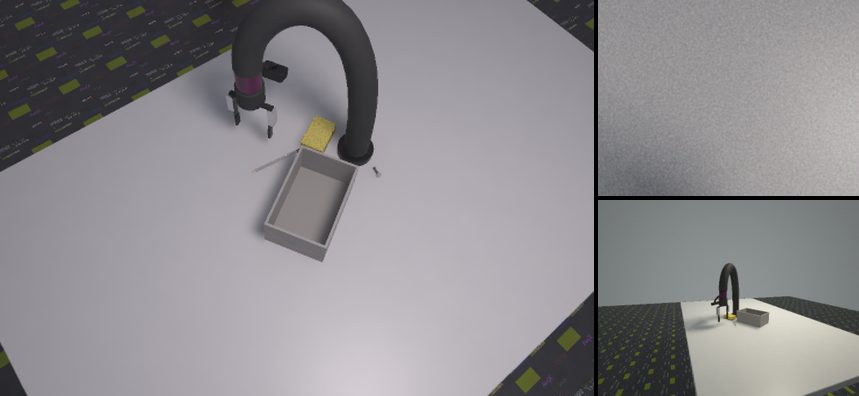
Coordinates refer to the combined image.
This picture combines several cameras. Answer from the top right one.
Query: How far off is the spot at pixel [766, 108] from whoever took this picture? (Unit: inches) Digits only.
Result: 5.5
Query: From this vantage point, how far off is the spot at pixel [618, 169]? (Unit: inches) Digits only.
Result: 5.5
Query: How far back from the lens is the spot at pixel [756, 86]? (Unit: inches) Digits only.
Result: 5.5
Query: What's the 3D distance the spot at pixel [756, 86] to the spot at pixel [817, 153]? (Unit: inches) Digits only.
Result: 1.2
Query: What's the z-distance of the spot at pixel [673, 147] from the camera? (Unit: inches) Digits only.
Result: 5.5
